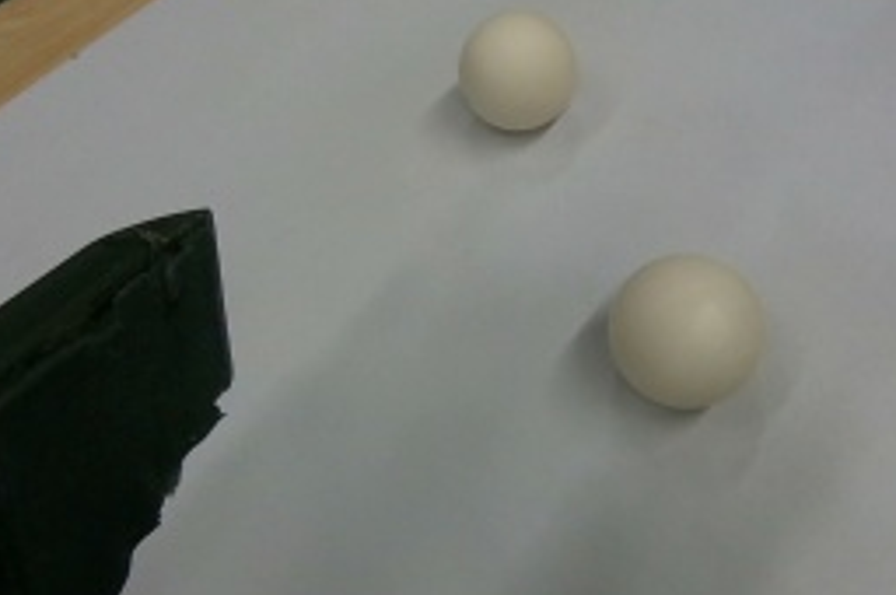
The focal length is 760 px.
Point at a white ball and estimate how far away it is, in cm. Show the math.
Position in the image: (684, 309)
Edges: (632, 384), (739, 277)
Size in the image = sqrt((739 - 632)^2 + (384 - 277)^2) = 151 px
Real size ≈ 3.8 cm
Distance = focal length * real size / size in the image = 760 * 3.8 / 151 = 19.1 cm
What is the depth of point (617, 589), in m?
0.185
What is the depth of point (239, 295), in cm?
24.1
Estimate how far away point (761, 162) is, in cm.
25.6
